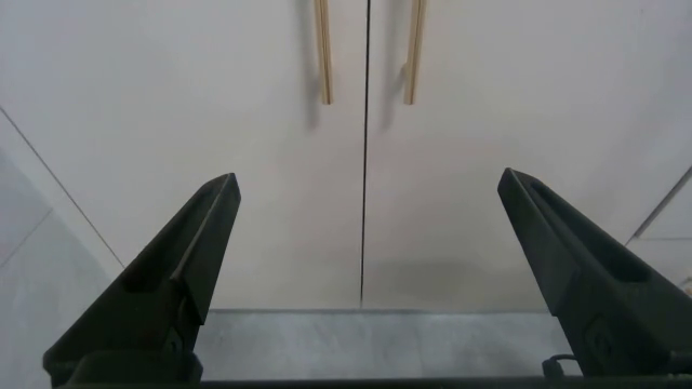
Depth reading at the surface at [215, 131]?
The z-distance from the camera to the surface at [215, 131] is 37 centimetres.
Ranking the surface at [495, 289] and the surface at [37, 305] by distance from the camera, which comes out farther?
Checking the surface at [495, 289] against the surface at [37, 305], the farther from the camera turns out to be the surface at [495, 289].
Estimate the camera's range to the surface at [522, 148].
The surface at [522, 148] has a depth from the camera of 39 centimetres.
Guess how far the surface at [27, 239] is from the lens.
The surface at [27, 239] is at a depth of 44 centimetres.
Say whether the surface at [167, 31] sits closer to the lens than the surface at [442, 142] does. (Y/N)
Y
Find the real distance, not the image one, between the surface at [495, 289] and the surface at [27, 239].
Between the surface at [495, 289] and the surface at [27, 239], the distance is 69 centimetres.
